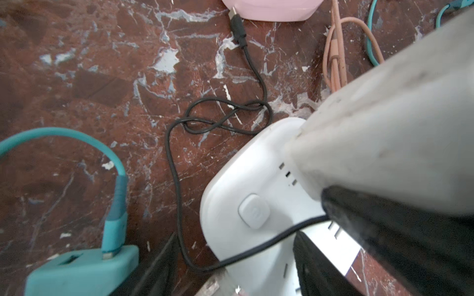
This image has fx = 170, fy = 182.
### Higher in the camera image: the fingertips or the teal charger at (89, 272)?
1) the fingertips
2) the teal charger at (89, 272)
1

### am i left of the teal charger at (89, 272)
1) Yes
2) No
2

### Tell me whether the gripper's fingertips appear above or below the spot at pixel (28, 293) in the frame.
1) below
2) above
2

